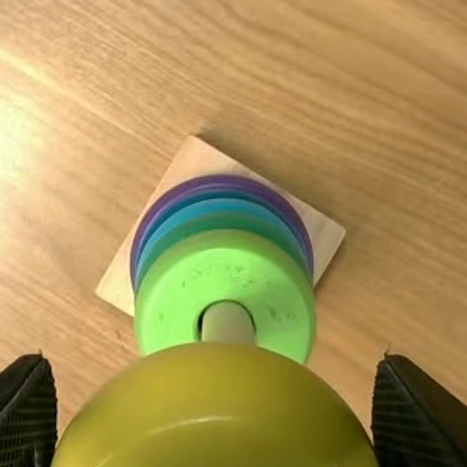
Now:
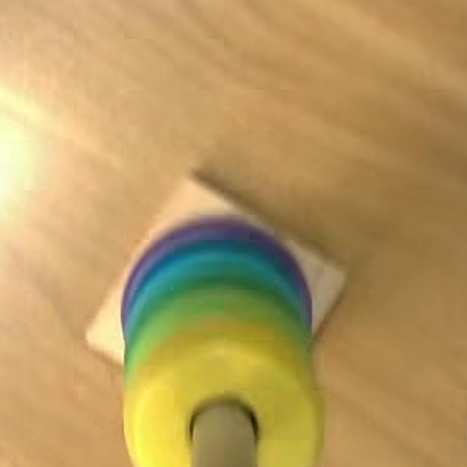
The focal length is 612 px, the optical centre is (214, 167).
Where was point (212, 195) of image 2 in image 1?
[216, 154]
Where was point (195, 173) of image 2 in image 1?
[200, 134]
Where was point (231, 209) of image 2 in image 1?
[234, 166]
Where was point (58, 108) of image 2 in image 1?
[69, 74]
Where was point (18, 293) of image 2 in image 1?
[30, 253]
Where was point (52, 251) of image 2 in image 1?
[63, 212]
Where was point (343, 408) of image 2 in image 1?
[343, 364]
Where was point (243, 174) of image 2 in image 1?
[247, 138]
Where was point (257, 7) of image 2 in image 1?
out of view
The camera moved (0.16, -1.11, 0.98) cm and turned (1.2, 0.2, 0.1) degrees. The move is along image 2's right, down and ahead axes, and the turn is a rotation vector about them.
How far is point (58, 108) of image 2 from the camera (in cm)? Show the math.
In image 1: (69, 74)
Lens distortion: small
With the camera's turn undone = (69, 74) rotated by (-1.2, -0.2, -0.1) degrees = (67, 87)
Disparity in y = 87 - 108 = -21 px
Pixels from centre = 87 - 167 = -80 px
Depth = (focal length * move down - pixels from centre * move ahead) / disparity = (612 * (-1.11) - (-80) * 0.98) / (-21) = (-679.32 - (-78.4)) / (-21) = -600.92 / (-21) = 28.6 cm
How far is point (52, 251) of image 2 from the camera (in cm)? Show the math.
In image 1: (63, 212)
Lens distortion: small
With the camera's turn undone = (63, 212) rotated by (-1.2, -0.2, -0.1) degrees = (61, 225)
Disparity in y = 225 - 251 = -26 px
Pixels from centre = 225 - 167 = 58 px
Depth = (focal length * move down - pixels from centre * move ahead) / disparity = (612 * (-1.11) - 58 * 0.98) / (-26) = (-679.32 - 56.84) / (-26) = -736.16 / (-26) = 28.3 cm
